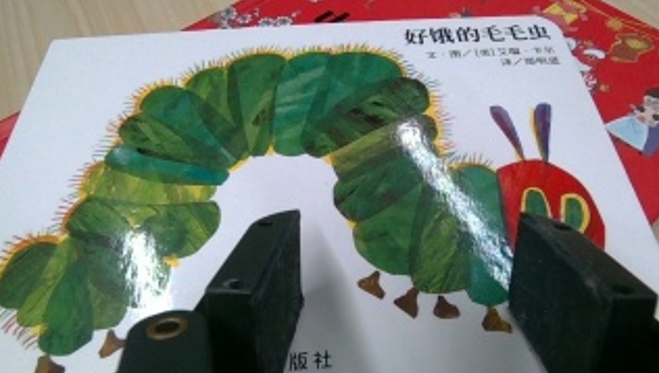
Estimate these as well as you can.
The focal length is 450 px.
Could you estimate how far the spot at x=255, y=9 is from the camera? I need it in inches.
about 7.8 in
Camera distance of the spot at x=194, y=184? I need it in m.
about 0.130 m
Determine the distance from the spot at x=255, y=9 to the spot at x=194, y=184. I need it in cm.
about 10.1 cm
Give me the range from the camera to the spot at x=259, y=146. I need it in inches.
about 5.3 in
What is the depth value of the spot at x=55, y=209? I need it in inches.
about 5.0 in
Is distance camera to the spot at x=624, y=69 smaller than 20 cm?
yep
